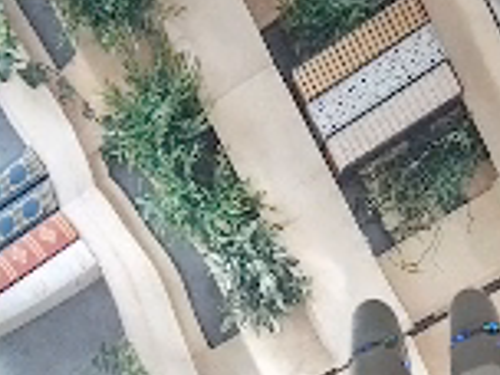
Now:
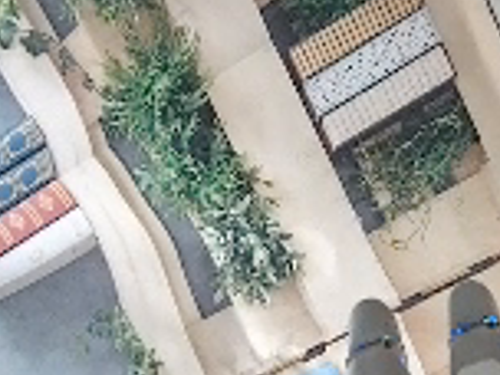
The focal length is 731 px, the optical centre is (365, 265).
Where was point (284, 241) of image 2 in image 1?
[292, 267]
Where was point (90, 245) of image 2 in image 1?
[93, 276]
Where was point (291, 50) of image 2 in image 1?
[293, 72]
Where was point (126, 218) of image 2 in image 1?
[130, 248]
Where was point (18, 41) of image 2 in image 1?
[15, 72]
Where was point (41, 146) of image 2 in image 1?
[41, 177]
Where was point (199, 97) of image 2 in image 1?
[200, 122]
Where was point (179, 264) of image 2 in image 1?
[185, 293]
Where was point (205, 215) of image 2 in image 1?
[210, 242]
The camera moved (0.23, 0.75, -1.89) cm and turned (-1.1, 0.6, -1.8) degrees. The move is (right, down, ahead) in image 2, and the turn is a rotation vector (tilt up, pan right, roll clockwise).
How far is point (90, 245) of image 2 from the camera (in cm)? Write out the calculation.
Same point in image 1: (93, 276)
Lens distortion: small
With the camera's turn undone = (93, 276) rotated by (1.1, -0.6, 1.8) degrees = (84, 253)
Shift in y = 253 - 245 = 8 px, too small to triangulate
Depth by eye ≈ 77.1 cm
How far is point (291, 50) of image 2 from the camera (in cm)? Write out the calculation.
Same point in image 1: (293, 72)
Lens distortion: small, but non-square pixels can throw off triangulation
Depth by eye ≈ 67.3 cm
